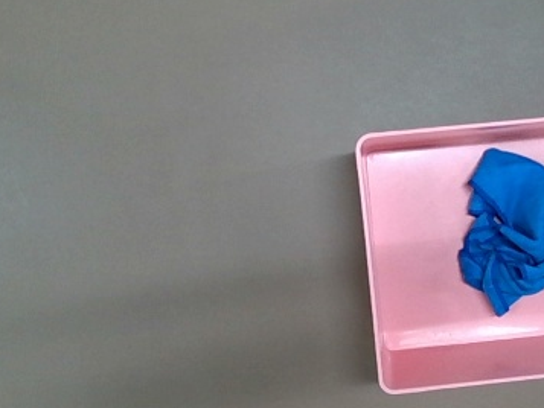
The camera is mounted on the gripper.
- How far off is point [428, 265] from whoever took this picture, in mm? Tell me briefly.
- Point [428, 265] lies at roughly 612 millimetres from the camera.
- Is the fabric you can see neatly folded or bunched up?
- It is bunched up and wrinkled, not neatly folded.
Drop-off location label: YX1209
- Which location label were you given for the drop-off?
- Location YX1209
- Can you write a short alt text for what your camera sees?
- A crumpled blue cloth lies in a pink tray on a plain grey surface.
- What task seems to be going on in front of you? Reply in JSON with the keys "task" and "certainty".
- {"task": "putting a cloth into a tray or taking it out", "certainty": "low"}
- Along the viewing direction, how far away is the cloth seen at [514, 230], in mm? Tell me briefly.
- The cloth seen at [514, 230] appears at a camera distance of 562 millimetres.
